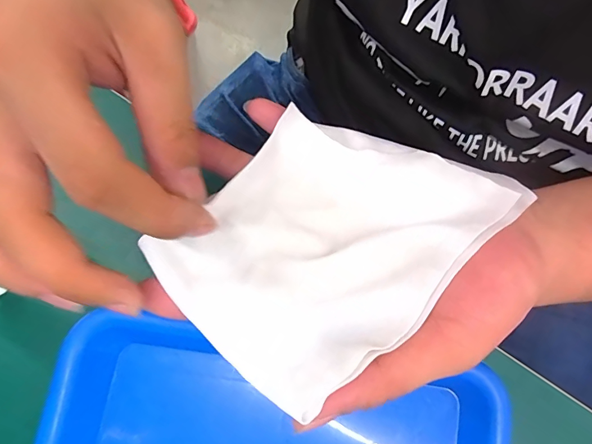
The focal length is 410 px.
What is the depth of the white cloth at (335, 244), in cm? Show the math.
Opposite edges: (267, 398), (511, 178)
Physical size ≈ 14.5 cm
Size in the image = √((511 − 267)² + (398 − 178)²) = 329 px
Depth = focal length × physical size / size in the image = 410 × 14.5 / 329 = 18.1 cm
